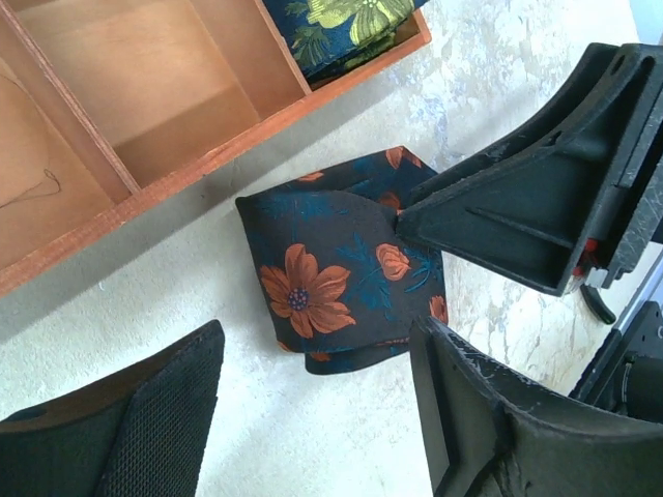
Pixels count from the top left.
[request] State how much farther from the camera the point at x=577, y=333 is than the point at x=303, y=169.
[reply] 15.3 cm
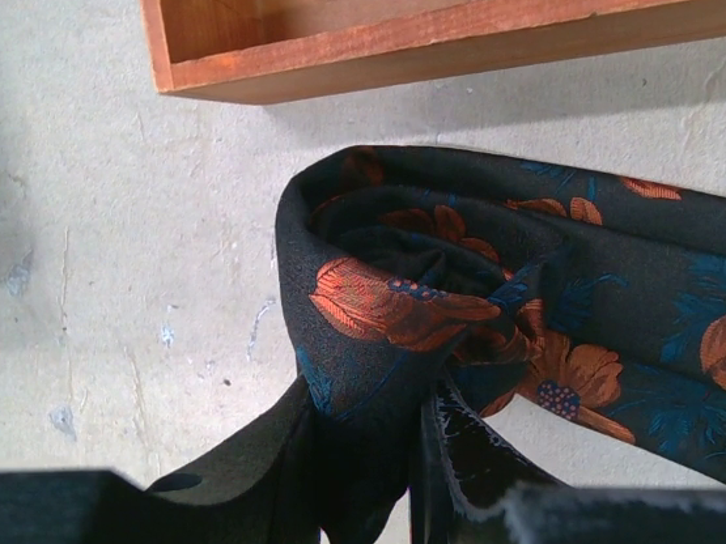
[request] State how much farther from the camera the point at x=441, y=128 is than the point at x=377, y=314.
[reply] 7.3 cm
